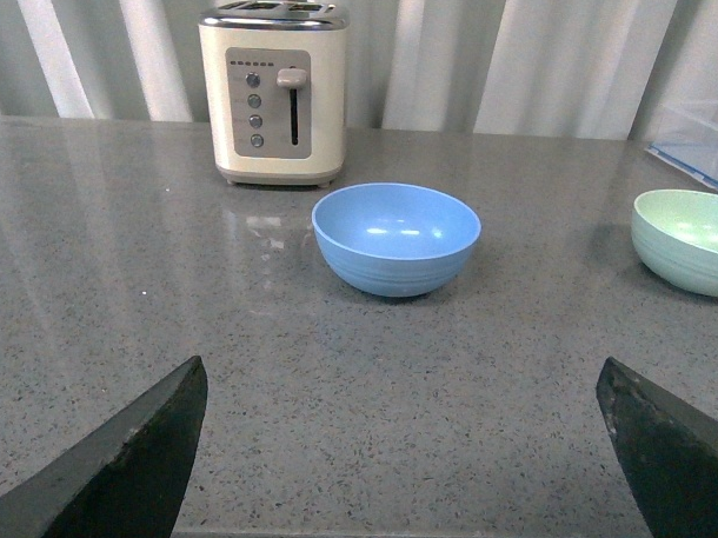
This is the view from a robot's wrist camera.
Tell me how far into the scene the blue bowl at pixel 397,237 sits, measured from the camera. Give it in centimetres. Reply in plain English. The blue bowl at pixel 397,237 appears at a camera distance of 44.7 cm.
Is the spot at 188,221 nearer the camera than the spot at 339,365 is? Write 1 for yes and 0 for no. 0
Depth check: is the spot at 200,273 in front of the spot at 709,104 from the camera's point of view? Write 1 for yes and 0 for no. 1
